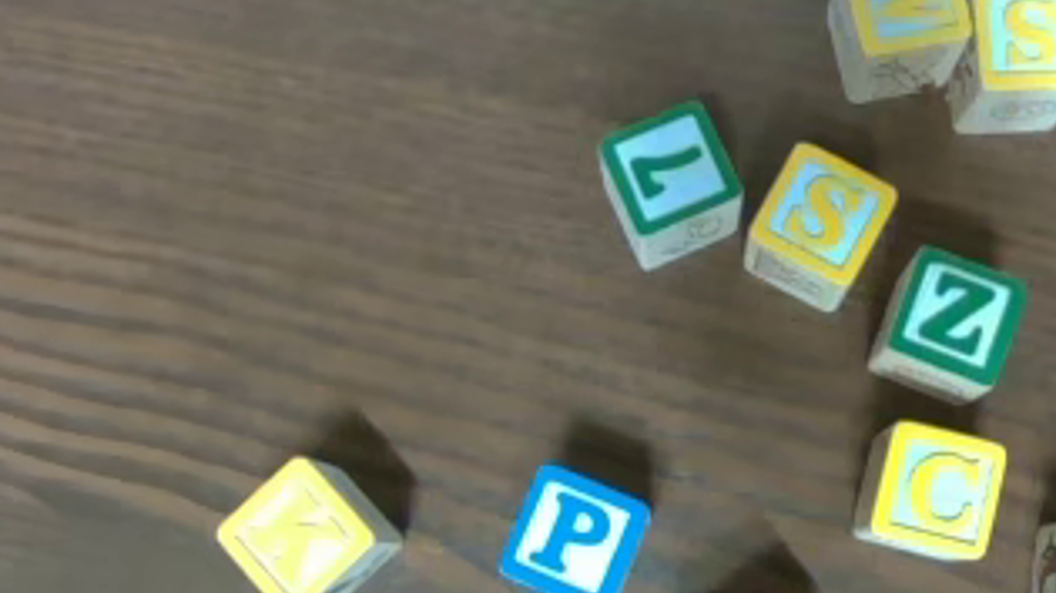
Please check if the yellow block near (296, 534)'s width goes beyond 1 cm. yes
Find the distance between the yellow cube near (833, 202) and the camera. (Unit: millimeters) It's about 284 mm away.
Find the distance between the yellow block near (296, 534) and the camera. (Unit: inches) Roughly 10.8 in.
